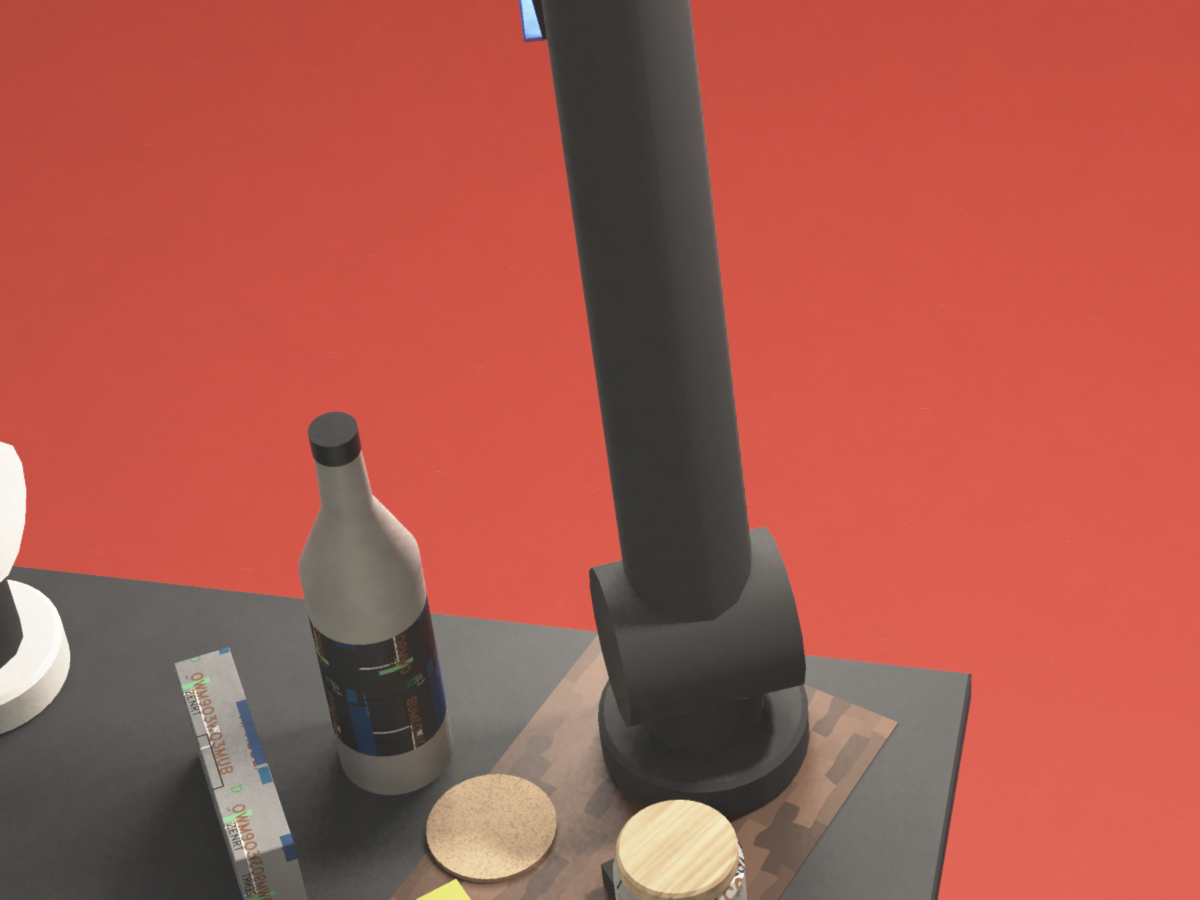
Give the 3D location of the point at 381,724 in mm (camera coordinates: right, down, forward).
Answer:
(-140, 176, 1860)

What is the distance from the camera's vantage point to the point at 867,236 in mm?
3284

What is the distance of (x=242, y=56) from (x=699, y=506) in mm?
2011

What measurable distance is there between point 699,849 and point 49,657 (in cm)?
53.5

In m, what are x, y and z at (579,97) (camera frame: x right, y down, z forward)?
(-0.011, -0.194, 1.593)

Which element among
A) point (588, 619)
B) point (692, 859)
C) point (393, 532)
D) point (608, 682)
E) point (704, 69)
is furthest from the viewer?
point (704, 69)

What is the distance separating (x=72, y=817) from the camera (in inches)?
75.54

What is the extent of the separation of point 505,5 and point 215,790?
2004 mm

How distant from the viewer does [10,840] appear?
6.263ft

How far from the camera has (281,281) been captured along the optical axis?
3.307 m

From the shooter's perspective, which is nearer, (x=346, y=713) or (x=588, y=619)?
(x=346, y=713)

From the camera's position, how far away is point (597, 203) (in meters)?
1.629

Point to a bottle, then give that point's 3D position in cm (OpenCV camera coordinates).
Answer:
(371, 625), at (-14.1, 10.9, 179.4)

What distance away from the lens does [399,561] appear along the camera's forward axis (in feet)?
5.857

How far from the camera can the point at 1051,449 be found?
3023mm

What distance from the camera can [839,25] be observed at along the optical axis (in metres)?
3.567

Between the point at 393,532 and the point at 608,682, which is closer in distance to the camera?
the point at 393,532

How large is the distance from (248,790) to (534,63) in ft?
6.209
